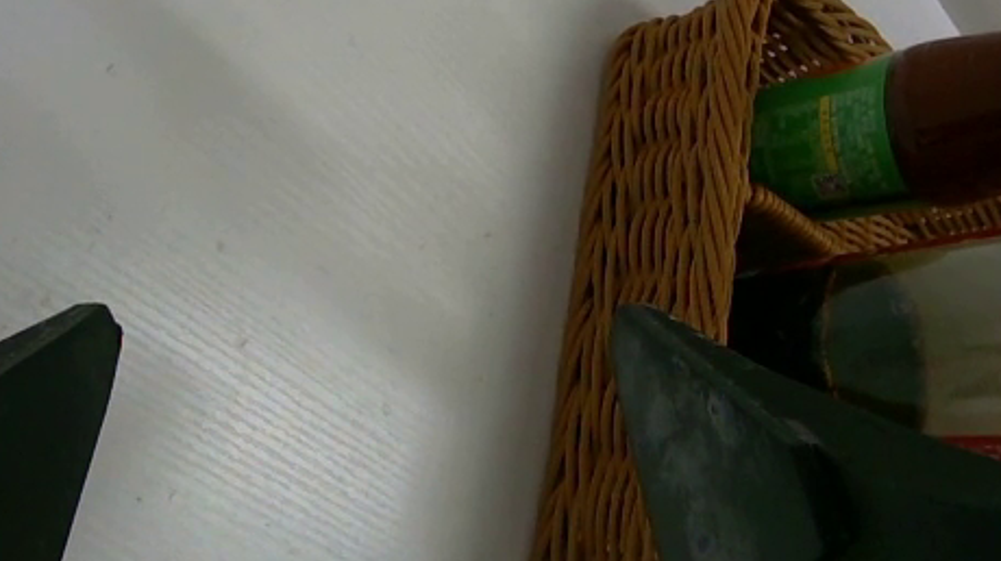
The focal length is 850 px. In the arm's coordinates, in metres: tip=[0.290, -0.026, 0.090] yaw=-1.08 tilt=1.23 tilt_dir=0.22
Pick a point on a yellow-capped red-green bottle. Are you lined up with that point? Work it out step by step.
Yellow-capped red-green bottle: pixel (925, 125)
Spot straight below the gripper: (176, 363)
Offset right in the image: about 0.185 m
Offset up in the image: about 0.072 m
Image right, in the arm's axes = (cos(yaw), sin(yaw)) = (cos(-1.08), sin(-1.08)) = (0.471, -0.882)
Image up, in the arm's axes = (-sin(yaw), cos(yaw)) = (0.882, 0.471)
Move = offset right * image right + offset up * image up = 0.185 * (0.471, -0.882) + 0.072 * (0.882, 0.471) = (0.151, -0.129) m
New position = tip + move = (0.290, -0.026) + (0.151, -0.129) = (0.441, -0.155) m
Distance to move = sqrt(0.151^2 + (-0.129)^2) = 0.199 m
Lined up (within 0.02 m)? 0.199 >= 0.02, so no
